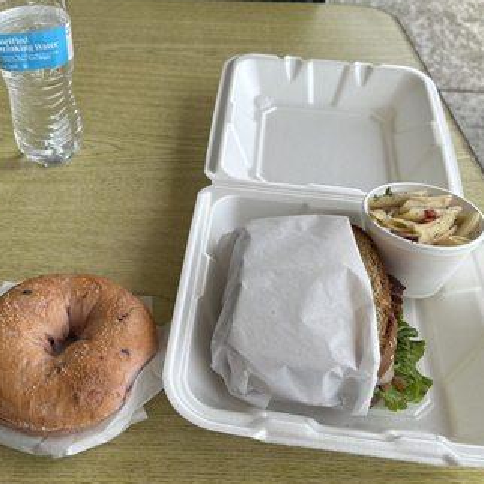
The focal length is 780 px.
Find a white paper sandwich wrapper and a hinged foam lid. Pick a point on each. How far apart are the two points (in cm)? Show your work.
White paper sandwich wrapper: at (69, 441), depth ≈ 45.7 cm
Hinged foam lid: at (326, 127), depth ≈ 71.5 cm
Gap across the image ≈ 29.5 cm
Depth gap = 71.5 - 45.7 = 25.8 cm
Total distance = sqrt(gap across the image^2 + depth gap^2) = sqrt(29.5^2 + 25.8^2) = 39.2 cm
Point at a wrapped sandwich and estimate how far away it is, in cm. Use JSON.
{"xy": [314, 320], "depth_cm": 47.1}
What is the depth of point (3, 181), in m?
0.638
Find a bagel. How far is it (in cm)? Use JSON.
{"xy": [56, 353], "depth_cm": 49.7}
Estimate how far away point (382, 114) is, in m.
0.730
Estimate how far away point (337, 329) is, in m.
0.470
